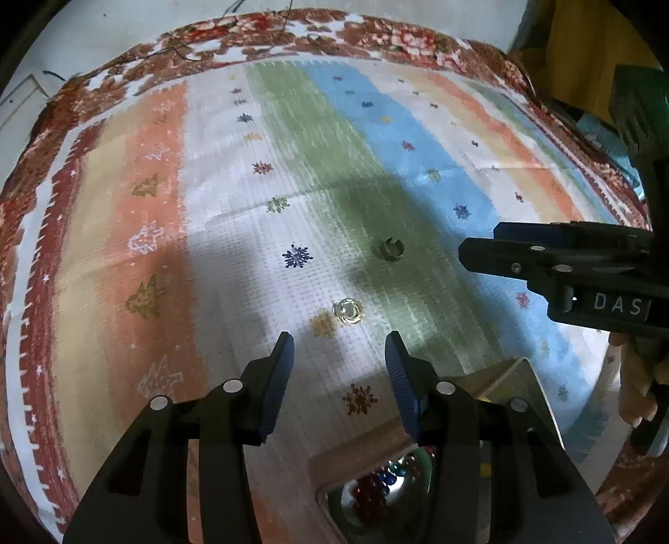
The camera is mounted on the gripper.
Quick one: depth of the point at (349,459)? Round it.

approximately 11 centimetres

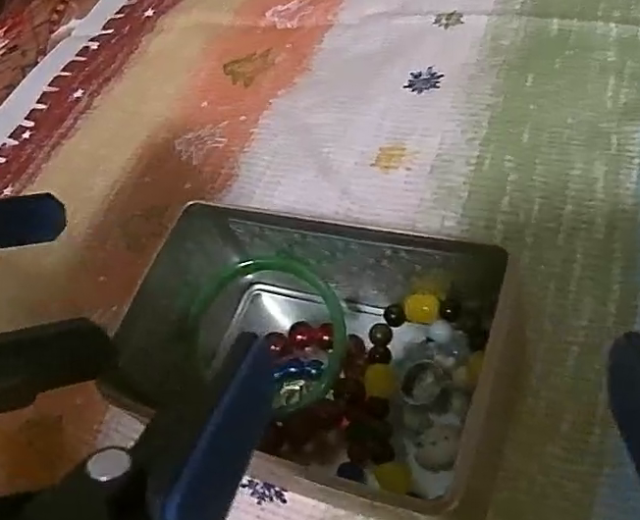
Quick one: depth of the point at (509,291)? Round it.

approximately 19 centimetres

